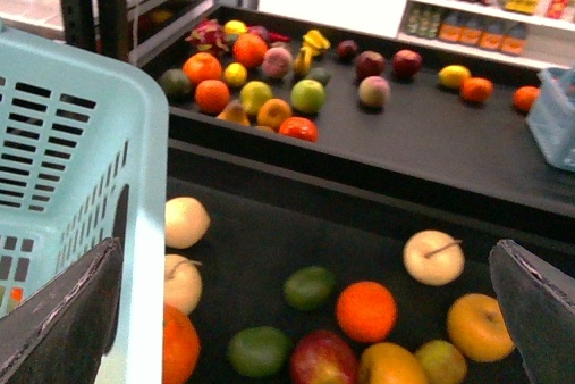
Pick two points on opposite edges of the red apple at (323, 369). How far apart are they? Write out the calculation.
Real size ~ 8.1 cm
Opposite edges: (289, 369), (357, 369)
Size in pixels = 357 - 289 = 68 px
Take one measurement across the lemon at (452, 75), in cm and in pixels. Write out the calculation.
Real size ~ 8.1 cm
Opposite edges: (443, 85), (463, 65)
Size in pixels = sqrt((463 - 443)**2 + (85 - 65)**2) = 28 px
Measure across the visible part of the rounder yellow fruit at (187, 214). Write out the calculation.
Real size ~ 7.8 cm
Opposite edges: (187, 197), (187, 247)
Size in pixels = 247 - 197 = 50 px
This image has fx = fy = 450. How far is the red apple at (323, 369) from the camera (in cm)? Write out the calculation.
Distance from the camera = focal length * real size / size in pixels = 450 * 8.1 / 68 = 53.6 cm
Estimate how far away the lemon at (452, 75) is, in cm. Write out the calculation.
Distance from the camera = focal length * real size / size in pixels = 450 * 8.1 / 28 = 130.2 cm
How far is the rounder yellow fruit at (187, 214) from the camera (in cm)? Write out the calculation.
Distance from the camera = focal length * real size / size in pixels = 450 * 7.8 / 50 = 70.2 cm
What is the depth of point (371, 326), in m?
0.581
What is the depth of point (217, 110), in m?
1.086
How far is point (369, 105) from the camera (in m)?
1.201
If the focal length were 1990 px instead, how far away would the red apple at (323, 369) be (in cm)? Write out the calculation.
Distance from the camera = focal length * real size / size in pixels = 1990 * 8.1 / 68 = 237.0 cm
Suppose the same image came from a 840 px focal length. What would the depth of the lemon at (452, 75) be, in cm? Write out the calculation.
Distance from the camera = focal length * real size / size in pixels = 840 * 8.1 / 28 = 243.0 cm
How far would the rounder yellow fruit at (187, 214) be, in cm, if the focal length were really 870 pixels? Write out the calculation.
Distance from the camera = focal length * real size / size in pixels = 870 * 7.8 / 50 = 135.7 cm
